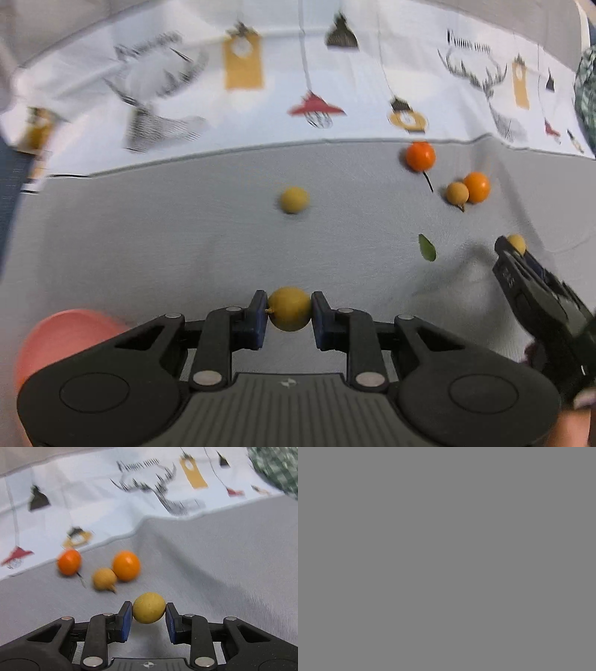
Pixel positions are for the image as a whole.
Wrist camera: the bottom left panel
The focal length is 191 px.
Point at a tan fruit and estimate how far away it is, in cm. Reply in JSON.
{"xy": [104, 579], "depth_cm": 23.3}
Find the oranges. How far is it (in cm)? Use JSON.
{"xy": [69, 562], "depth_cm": 25.1}
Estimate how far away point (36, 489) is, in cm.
38.9
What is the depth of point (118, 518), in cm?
39.0
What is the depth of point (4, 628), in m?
0.179
